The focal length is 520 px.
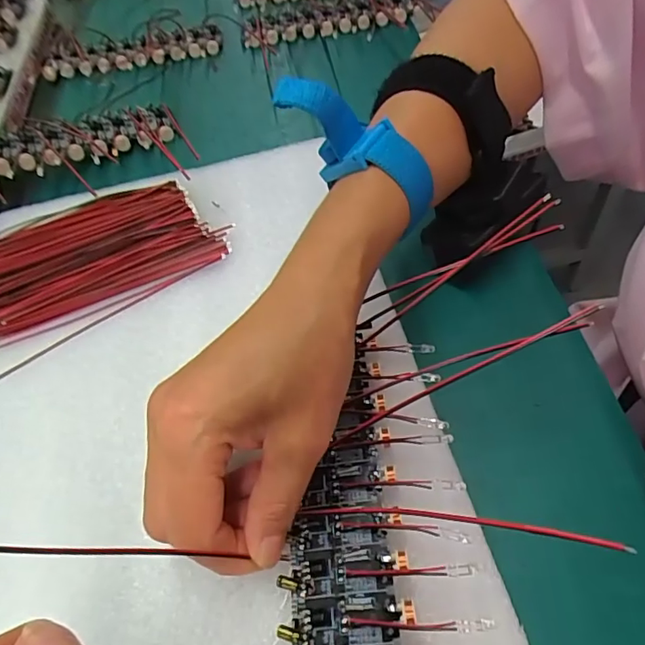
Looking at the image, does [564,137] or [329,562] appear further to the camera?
[564,137]

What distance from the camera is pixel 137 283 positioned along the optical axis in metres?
0.28

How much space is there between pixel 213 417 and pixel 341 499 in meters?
0.07

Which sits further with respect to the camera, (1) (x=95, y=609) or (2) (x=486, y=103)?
(2) (x=486, y=103)

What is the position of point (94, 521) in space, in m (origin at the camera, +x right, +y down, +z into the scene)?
(-0.093, 0.081, 0.210)

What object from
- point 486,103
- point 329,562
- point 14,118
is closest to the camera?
point 329,562

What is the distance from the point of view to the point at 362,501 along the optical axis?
19.9 centimetres

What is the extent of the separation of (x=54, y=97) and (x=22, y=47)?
0.06m

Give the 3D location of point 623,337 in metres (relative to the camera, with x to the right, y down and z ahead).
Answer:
(0.145, 0.007, 0.249)

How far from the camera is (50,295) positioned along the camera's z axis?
28.2 cm

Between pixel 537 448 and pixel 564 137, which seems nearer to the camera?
pixel 537 448

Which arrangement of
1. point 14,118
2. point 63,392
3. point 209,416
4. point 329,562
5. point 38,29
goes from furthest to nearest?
1. point 38,29
2. point 14,118
3. point 63,392
4. point 329,562
5. point 209,416

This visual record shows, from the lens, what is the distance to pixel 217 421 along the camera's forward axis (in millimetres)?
157

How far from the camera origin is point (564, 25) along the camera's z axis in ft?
0.76

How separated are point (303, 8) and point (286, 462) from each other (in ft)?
1.50

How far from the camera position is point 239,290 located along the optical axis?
0.905ft

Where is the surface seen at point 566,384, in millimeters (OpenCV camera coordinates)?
(107, 27, 225)

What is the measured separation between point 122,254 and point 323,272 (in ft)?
0.51

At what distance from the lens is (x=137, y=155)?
374mm

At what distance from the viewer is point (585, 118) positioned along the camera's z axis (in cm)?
24.8

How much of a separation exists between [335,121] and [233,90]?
255mm

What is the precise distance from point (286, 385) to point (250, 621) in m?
0.09

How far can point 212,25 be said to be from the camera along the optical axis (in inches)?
18.35
